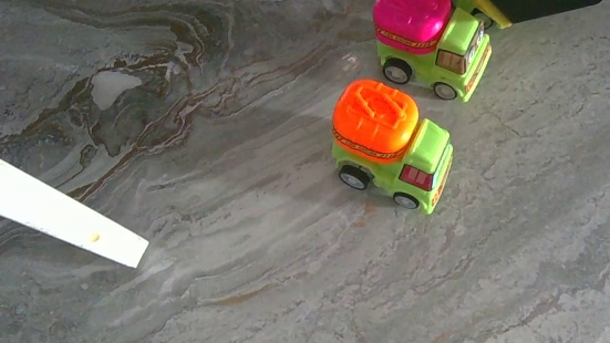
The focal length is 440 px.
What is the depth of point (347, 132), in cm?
15.4
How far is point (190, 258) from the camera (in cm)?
17.3
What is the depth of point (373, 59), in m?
0.200
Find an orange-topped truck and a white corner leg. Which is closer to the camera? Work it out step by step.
Orange-topped truck: pixel (396, 152), depth ≈ 15.5 cm
White corner leg: pixel (30, 203), depth ≈ 11.0 cm
Comparison: 11.0 < 15.5
Answer: white corner leg
